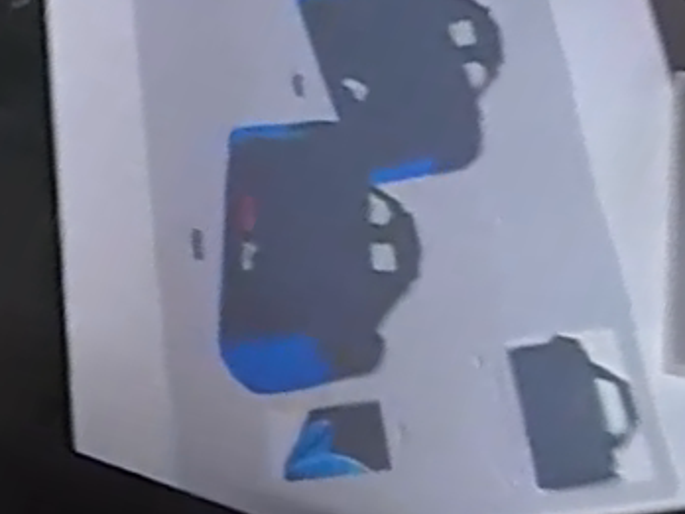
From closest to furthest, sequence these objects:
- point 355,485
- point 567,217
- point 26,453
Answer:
point 26,453, point 355,485, point 567,217

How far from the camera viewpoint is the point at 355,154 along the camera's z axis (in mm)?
412

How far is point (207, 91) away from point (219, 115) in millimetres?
10

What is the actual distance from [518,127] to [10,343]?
190mm

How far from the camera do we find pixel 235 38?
1.394ft

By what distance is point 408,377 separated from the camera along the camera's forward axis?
1.245 feet

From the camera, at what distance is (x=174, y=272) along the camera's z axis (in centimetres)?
38.7

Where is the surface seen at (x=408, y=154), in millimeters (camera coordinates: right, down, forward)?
(23, -36, 415)

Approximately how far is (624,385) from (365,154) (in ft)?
0.386

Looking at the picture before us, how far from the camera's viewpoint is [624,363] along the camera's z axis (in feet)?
1.262

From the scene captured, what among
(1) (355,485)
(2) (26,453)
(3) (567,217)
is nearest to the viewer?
(2) (26,453)

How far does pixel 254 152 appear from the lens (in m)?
0.409

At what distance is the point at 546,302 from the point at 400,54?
10.7cm

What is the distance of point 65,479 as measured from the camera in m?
0.327

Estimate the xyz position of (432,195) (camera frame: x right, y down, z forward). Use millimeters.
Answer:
(31, -21, 408)

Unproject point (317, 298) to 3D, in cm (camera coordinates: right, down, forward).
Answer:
(-0.8, 1.4, 38.7)

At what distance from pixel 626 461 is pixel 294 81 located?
0.572ft

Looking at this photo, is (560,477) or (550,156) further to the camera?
(550,156)

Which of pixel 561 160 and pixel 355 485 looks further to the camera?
pixel 561 160

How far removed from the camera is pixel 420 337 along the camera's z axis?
1.265 ft

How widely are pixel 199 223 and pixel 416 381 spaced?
0.090 meters

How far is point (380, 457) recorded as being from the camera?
367 mm

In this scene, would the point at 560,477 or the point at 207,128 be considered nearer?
the point at 560,477
